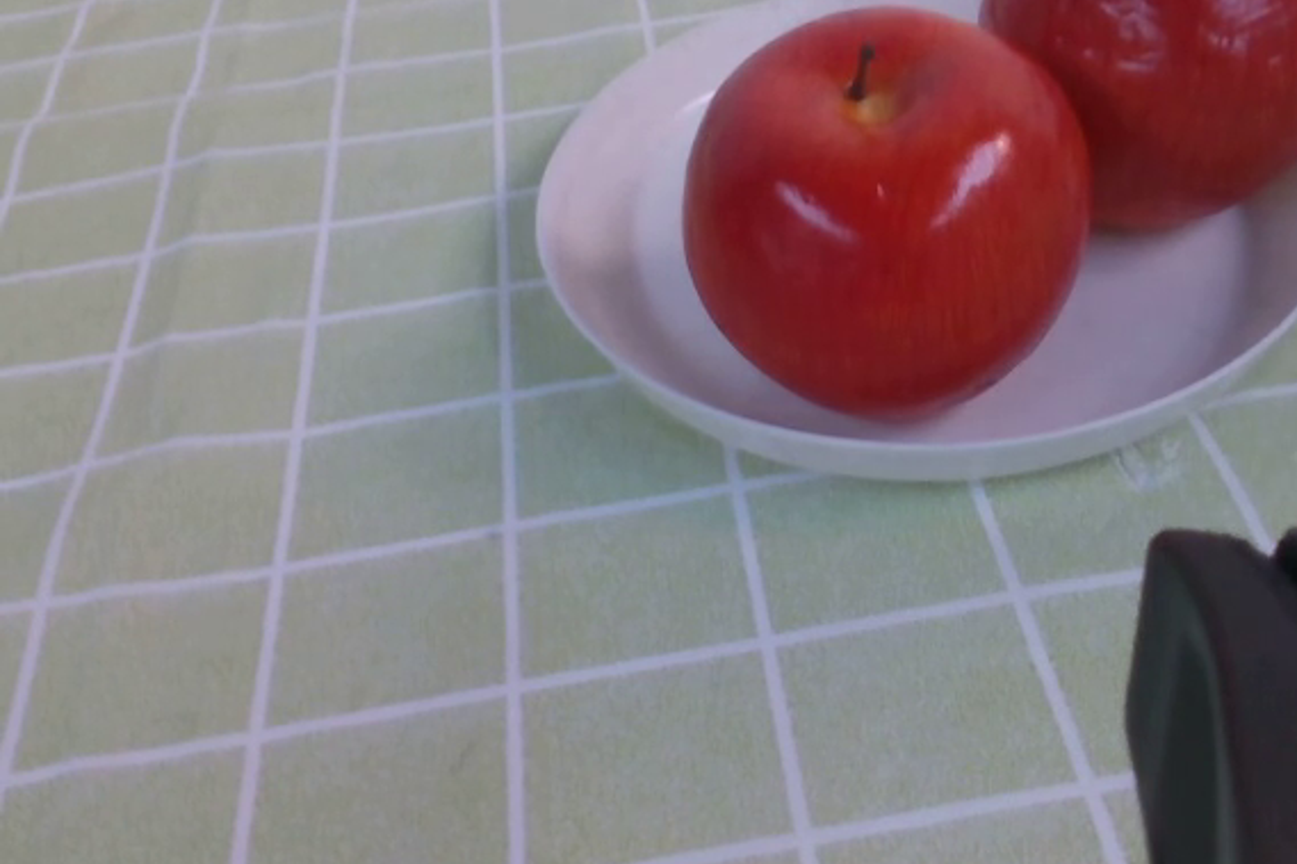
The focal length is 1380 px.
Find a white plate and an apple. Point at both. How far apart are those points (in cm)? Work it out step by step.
White plate: at (1168, 318), depth ~ 30.9 cm
Apple: at (890, 176), depth ~ 24.5 cm
Offset across the image ~ 7.3 cm
Depth offset = 30.9 - 24.5 = 6.4 cm
Straight-line distance = sqrt(offset across the image**2 + depth offset**2) = sqrt(7.3**2 + 6.4**2) = 9.7 cm
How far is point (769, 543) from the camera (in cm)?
27.8
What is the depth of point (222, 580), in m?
0.287
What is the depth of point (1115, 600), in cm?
25.9
